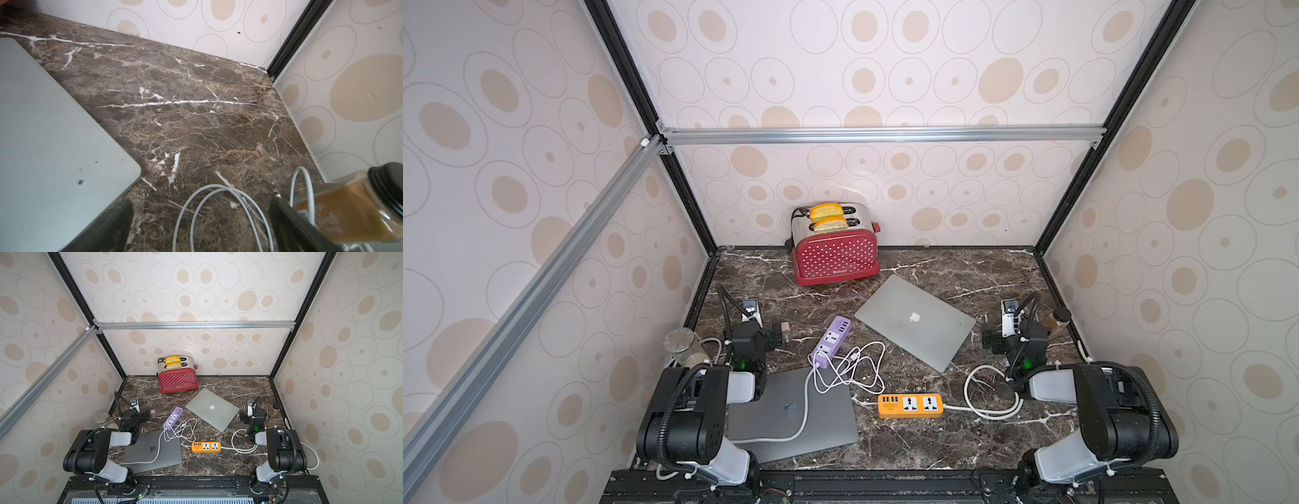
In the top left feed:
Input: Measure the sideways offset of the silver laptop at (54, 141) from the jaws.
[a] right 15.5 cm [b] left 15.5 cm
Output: b
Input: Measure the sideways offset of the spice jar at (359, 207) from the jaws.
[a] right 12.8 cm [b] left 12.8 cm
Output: a
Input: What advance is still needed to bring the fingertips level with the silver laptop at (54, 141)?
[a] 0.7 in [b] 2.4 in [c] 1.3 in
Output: b
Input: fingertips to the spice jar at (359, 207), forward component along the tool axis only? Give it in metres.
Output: 0.013 m
